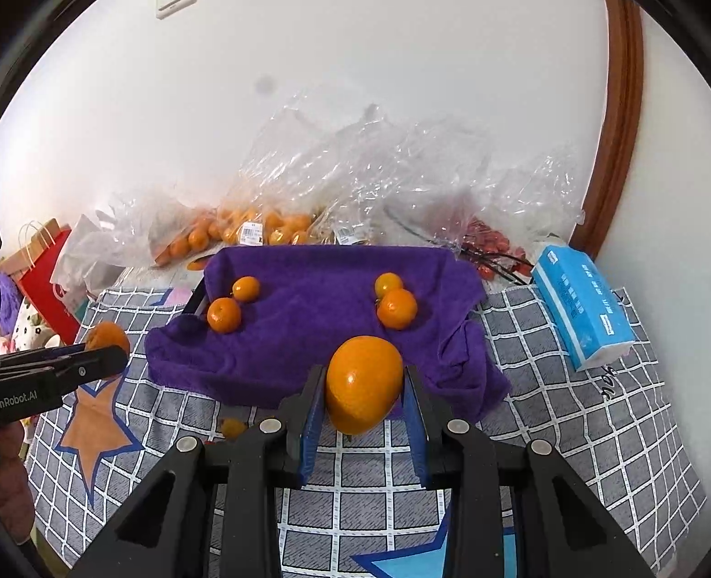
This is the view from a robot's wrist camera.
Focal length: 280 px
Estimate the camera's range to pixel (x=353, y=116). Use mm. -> I'd estimate 387mm.
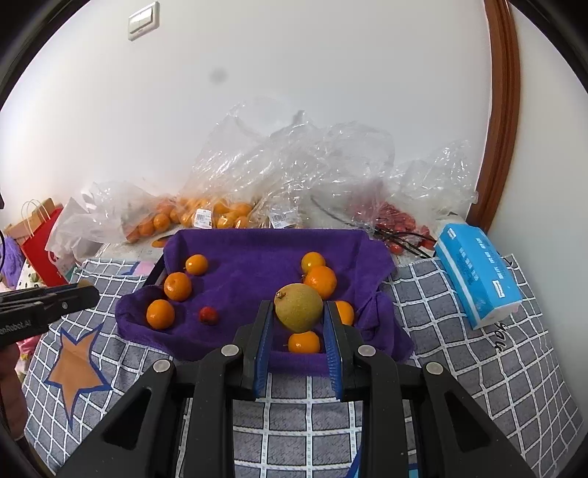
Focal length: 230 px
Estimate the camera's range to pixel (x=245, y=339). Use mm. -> I'd estimate 85mm.
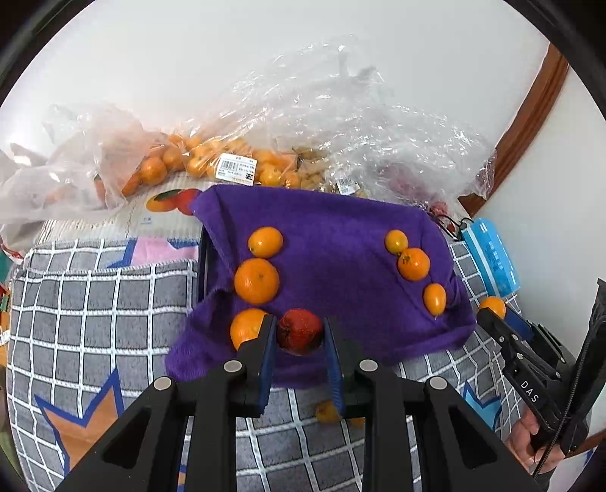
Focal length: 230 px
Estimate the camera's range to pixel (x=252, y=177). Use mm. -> I'd estimate 285mm.
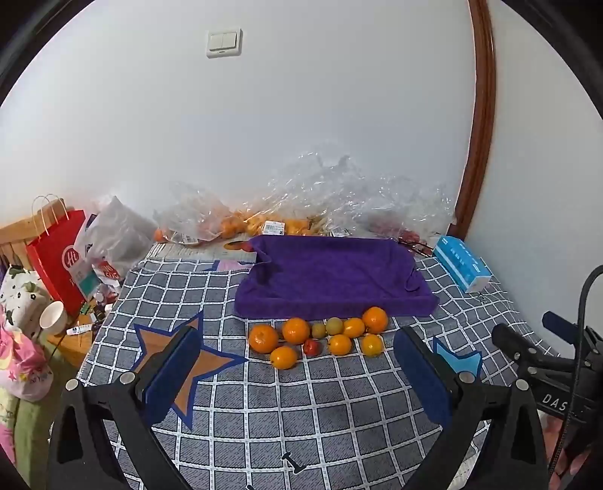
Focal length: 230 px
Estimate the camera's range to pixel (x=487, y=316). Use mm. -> I'd estimate 363mm.
